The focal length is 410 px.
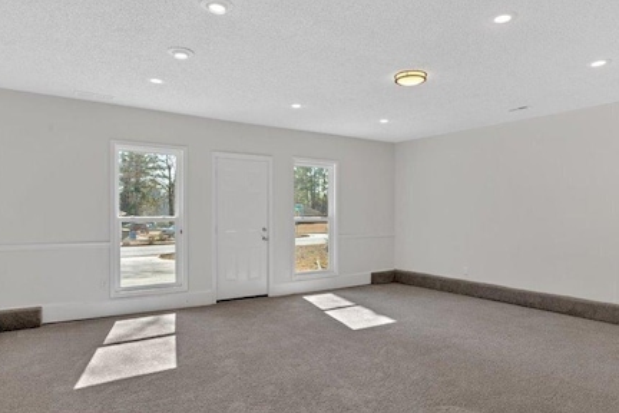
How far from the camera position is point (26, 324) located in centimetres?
464

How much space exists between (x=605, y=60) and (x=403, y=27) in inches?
76.1

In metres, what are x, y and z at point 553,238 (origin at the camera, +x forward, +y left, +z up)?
(5.30, -3.25, -0.43)

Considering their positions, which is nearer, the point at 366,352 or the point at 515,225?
the point at 366,352

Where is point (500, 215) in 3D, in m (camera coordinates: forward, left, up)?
(5.95, -2.83, -0.14)

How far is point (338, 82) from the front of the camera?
4230 millimetres

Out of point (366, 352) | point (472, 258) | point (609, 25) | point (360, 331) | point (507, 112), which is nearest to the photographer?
point (609, 25)

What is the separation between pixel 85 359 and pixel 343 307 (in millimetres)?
3030

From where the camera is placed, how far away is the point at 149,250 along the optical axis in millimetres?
5510

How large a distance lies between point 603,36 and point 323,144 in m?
4.41

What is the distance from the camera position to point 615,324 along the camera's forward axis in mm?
4519

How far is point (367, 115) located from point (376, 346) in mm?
3089

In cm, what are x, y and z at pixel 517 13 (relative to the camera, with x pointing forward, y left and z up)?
(270, -138, 127)

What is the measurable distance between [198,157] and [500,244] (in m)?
4.50

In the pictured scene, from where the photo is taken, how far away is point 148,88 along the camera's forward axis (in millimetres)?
4552

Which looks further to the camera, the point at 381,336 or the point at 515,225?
the point at 515,225

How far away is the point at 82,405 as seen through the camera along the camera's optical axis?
275 centimetres

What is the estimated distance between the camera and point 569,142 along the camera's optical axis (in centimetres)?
518

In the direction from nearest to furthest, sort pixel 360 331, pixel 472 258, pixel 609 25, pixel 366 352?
pixel 609 25 → pixel 366 352 → pixel 360 331 → pixel 472 258

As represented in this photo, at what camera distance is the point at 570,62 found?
11.6ft

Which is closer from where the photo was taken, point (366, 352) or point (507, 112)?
point (366, 352)

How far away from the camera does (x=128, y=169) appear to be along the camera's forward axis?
5430mm

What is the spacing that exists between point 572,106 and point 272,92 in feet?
12.0
